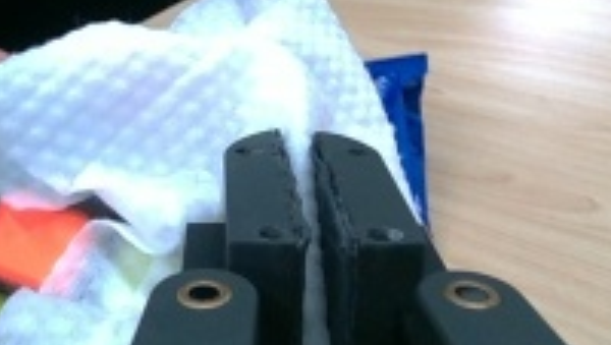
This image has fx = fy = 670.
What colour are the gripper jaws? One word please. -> Black
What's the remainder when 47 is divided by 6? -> The remainder is 5.
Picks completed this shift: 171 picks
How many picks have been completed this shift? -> 171 picks
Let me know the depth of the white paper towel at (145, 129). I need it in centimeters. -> 11.7
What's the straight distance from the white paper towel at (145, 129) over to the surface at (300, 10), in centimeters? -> 4.4
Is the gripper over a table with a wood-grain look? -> Yes, the surface has a light wood grain.
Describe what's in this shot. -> A two-jaw gripper is pointing at a crumpled, textured white sheet on a wooden table, with a shiny wrapper partly behind it and something bright showing at the left.
